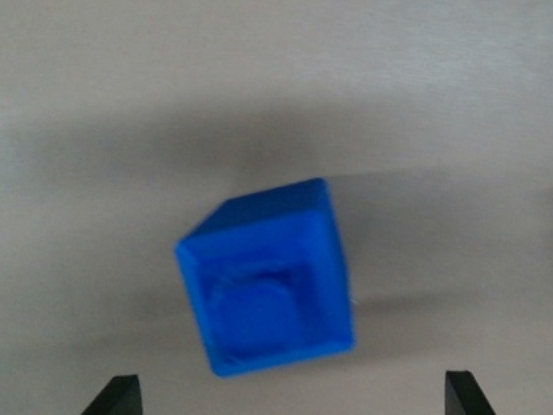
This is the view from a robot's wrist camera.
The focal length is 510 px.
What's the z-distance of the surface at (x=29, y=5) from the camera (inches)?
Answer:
Maybe 8.6 inches.
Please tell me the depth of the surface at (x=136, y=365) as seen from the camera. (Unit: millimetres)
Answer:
Estimated at 238 millimetres.
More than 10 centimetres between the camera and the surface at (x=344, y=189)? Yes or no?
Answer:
yes
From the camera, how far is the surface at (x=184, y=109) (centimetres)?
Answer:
Roughly 21.6 centimetres from the viewpoint.
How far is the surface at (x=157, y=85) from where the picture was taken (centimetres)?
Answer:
21.6 centimetres, roughly.
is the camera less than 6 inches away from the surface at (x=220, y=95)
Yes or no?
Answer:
no
